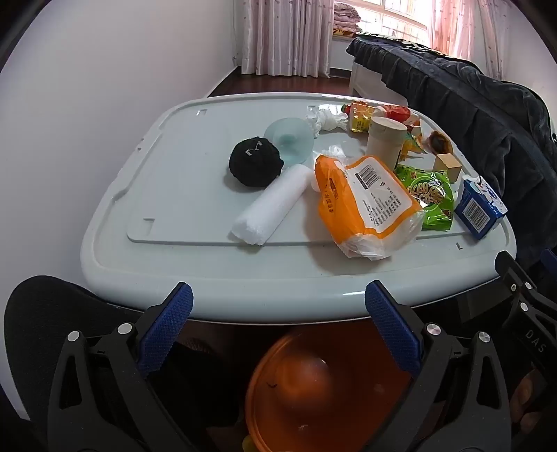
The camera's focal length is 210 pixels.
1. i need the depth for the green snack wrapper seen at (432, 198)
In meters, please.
0.200
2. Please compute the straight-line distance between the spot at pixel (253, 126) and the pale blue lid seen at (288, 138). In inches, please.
4.4
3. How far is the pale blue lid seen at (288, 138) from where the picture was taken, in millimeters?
258
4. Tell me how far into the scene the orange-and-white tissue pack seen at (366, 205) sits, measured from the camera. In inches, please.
7.1
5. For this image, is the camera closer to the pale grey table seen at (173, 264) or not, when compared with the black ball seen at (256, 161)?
yes
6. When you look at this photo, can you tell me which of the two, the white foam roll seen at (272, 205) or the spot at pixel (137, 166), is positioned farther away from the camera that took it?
spot at pixel (137, 166)
